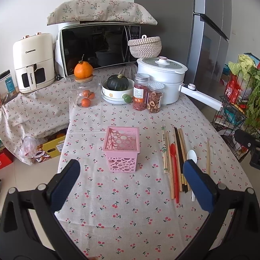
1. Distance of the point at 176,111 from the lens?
Estimated at 518 mm.
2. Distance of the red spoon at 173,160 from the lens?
Estimated at 331 mm.
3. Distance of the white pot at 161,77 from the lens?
Estimated at 438 mm.
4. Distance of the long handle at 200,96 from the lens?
Estimated at 439 mm.
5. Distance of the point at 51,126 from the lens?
Estimated at 574 mm.
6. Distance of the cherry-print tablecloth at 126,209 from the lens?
Estimated at 238 mm.
